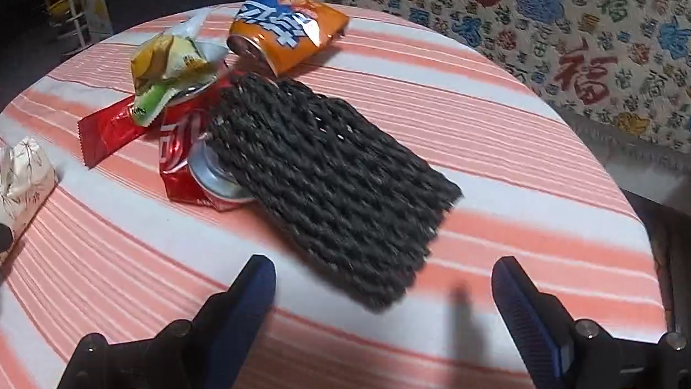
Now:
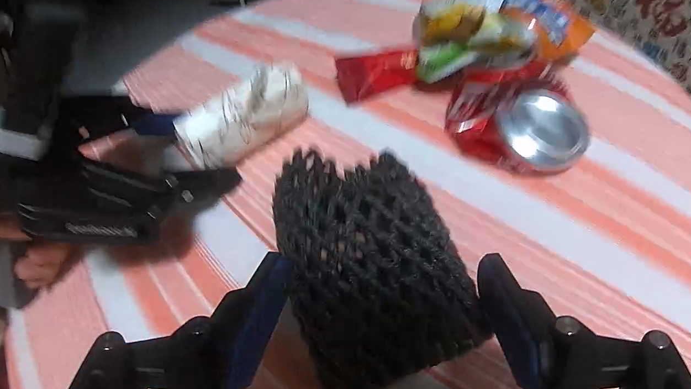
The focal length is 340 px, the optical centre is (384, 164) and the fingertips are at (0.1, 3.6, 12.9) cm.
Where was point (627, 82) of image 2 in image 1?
[390, 67]
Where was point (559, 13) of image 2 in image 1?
[297, 12]
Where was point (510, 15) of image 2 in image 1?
[236, 29]
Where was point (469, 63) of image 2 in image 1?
[170, 99]
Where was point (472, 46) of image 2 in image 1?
[169, 81]
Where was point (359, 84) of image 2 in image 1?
[95, 143]
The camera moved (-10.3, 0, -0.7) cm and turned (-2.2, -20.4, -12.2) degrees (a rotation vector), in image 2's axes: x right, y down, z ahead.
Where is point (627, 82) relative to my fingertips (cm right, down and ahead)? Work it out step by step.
Match in image 1: (390, 67)
Lens distortion: too large to triangulate
Estimated depth ≈ 23.5 cm
Right of the camera ≈ 21.2 cm
Down from the camera ≈ -7.1 cm
From the fingertips = (right, down, depth) - fingertips = (21.2, -7.1, 23.5) - (0.1, 3.6, 12.9) = (21.1, -10.7, 10.6) cm
Between the fingers? no
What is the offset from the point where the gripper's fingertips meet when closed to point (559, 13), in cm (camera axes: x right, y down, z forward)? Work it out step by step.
Match in image 1: (297, 12)
Lens distortion: too large to triangulate
Estimated depth ≈ 25.2 cm
Right of the camera ≈ 15.5 cm
Down from the camera ≈ -13.4 cm
From the fingertips = (right, down, depth) - fingertips = (15.5, -13.4, 25.2) - (0.1, 3.6, 12.9) = (15.4, -17.0, 12.3) cm
Between the fingers? no
